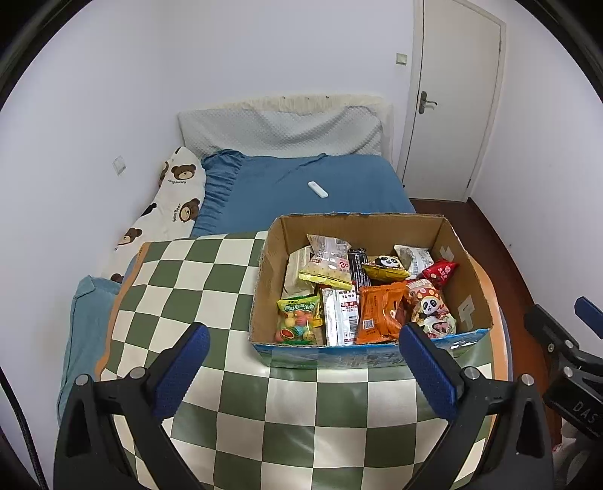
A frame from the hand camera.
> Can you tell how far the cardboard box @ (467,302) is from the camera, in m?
0.31
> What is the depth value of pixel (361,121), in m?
1.38
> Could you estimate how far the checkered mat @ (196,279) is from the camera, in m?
0.46
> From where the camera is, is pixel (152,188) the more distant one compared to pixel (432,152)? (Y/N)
N
